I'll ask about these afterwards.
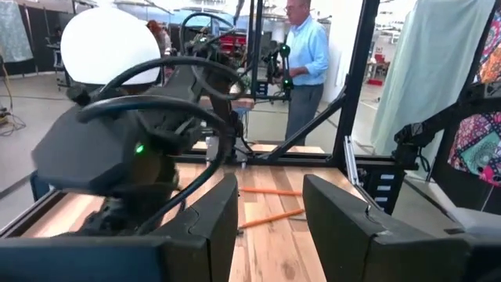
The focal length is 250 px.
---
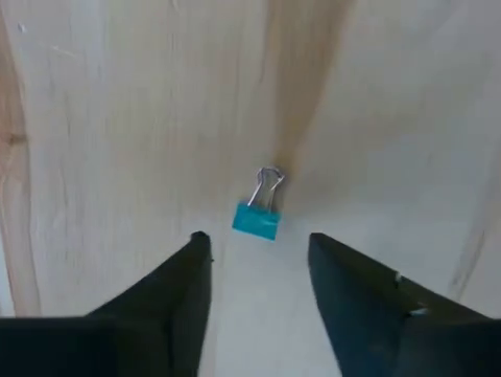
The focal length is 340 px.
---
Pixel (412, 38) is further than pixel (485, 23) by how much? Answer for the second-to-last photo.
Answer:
~0.40 meters.
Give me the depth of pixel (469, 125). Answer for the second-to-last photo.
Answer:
~2.08 meters.
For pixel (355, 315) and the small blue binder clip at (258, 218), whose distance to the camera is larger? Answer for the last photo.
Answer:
The small blue binder clip at (258, 218).
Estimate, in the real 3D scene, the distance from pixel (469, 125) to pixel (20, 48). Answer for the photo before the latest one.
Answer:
~6.67 meters.
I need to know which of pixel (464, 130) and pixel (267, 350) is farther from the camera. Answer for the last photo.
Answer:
Pixel (267, 350).
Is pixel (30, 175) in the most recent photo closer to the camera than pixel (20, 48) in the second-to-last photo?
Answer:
Yes.
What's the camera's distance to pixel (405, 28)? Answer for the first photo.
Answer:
~2.58 meters.
